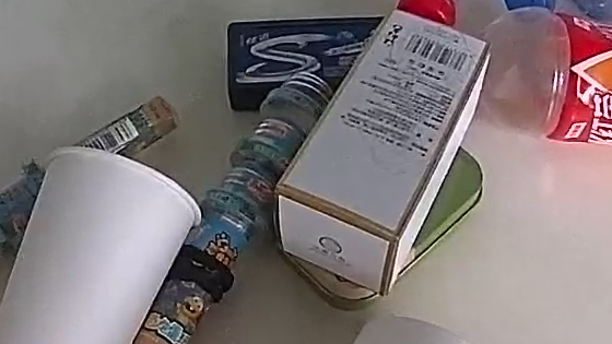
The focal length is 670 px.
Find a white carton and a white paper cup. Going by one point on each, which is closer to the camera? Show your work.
White carton: pixel (356, 193), depth ≈ 23.0 cm
White paper cup: pixel (107, 228), depth ≈ 25.3 cm
Compare the depths: 23.0 < 25.3
Closer to the camera: white carton
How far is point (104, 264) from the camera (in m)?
0.253
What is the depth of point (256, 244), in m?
0.308
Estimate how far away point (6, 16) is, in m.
0.416
